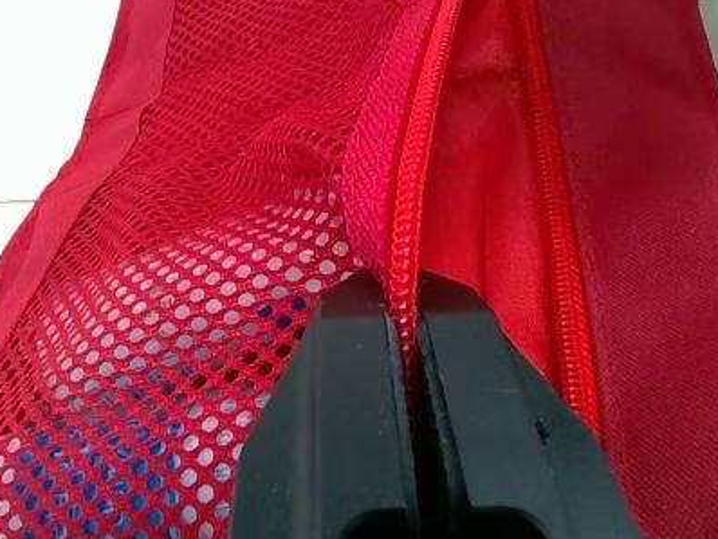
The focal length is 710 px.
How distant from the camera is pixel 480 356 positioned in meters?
0.072

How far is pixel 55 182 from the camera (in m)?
0.198

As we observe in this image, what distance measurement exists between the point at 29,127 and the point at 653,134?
198 millimetres

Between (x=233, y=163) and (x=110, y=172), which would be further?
(x=110, y=172)

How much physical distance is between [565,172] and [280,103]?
6.5cm

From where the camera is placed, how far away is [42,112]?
238mm

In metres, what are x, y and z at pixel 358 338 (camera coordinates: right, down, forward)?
(0.000, 0.007, 0.073)

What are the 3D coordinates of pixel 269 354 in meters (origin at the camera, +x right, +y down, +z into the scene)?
(-0.013, 0.013, 0.105)

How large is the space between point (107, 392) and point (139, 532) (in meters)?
0.025

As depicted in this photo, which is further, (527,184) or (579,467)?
(527,184)

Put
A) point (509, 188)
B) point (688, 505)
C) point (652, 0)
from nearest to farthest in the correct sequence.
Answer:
1. point (688, 505)
2. point (509, 188)
3. point (652, 0)

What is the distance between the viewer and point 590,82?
0.144 meters

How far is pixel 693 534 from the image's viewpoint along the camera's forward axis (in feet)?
0.332

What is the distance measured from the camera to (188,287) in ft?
0.388

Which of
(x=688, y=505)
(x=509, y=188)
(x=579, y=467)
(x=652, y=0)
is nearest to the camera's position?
(x=579, y=467)

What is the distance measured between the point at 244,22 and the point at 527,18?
0.078m

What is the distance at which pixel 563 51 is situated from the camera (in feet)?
0.488

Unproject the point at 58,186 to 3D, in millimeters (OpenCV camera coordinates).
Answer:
(-85, -23, 193)

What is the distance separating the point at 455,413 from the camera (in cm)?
6.6

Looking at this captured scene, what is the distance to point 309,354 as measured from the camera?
7.2 cm

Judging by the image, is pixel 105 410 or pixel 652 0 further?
pixel 652 0

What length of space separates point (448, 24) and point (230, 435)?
74 millimetres

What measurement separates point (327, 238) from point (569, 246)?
1.60 inches
